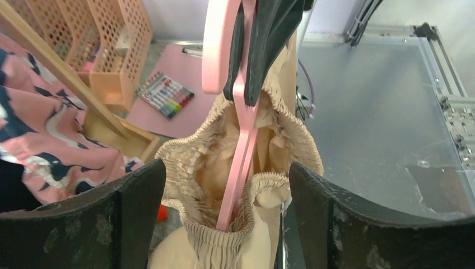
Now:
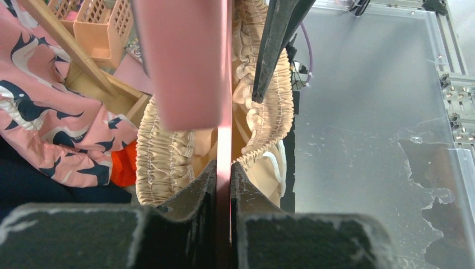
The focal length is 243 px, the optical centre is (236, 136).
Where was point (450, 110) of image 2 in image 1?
[453, 131]
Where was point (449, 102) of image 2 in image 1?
[451, 124]
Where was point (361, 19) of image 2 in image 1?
[356, 49]
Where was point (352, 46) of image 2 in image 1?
[351, 75]
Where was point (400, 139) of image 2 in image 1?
[407, 164]
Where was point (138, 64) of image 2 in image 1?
[149, 106]
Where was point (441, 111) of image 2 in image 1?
[444, 133]
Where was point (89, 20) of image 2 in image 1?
[103, 69]
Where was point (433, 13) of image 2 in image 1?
[425, 39]
